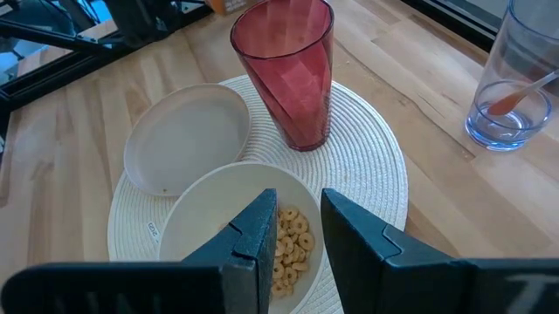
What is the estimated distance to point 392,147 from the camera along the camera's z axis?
32.9cm

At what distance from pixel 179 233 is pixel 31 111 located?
49.5cm

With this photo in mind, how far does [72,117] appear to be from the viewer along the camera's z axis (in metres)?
0.500

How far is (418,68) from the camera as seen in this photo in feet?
1.267

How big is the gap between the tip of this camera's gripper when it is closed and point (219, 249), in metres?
0.053

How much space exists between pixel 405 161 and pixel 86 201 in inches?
16.59

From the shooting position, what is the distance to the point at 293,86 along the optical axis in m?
0.253

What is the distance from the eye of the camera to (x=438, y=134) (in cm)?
32.7

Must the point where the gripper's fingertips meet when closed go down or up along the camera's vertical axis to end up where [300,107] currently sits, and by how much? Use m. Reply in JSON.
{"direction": "up", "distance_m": 0.067}

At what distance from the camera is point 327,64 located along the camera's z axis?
255 mm

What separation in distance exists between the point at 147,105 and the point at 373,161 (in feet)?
1.217

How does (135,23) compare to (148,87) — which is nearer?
(135,23)

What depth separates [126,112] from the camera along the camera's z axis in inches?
18.63

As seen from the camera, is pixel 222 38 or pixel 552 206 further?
pixel 222 38

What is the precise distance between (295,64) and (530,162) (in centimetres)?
26.5

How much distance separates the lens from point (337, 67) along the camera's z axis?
0.420 metres

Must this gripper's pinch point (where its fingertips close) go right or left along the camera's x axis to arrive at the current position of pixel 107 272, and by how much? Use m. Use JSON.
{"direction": "left", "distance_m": 0.031}

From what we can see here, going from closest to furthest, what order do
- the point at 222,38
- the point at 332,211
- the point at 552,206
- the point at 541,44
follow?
the point at 332,211 < the point at 541,44 < the point at 552,206 < the point at 222,38

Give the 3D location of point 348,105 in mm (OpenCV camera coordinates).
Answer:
(94, -68, 375)

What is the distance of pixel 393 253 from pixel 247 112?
0.353 m

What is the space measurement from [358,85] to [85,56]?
53.7cm

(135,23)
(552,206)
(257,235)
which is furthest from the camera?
(135,23)

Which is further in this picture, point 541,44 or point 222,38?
point 222,38

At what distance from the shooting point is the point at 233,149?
1.239 feet

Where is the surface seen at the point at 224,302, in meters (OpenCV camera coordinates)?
(-0.007, 0.018, 0.035)

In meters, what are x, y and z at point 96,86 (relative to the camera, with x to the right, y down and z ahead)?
(-0.345, -0.134, 0.532)

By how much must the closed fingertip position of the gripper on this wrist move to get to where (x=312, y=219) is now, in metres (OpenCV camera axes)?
(0.021, 0.039, 0.151)
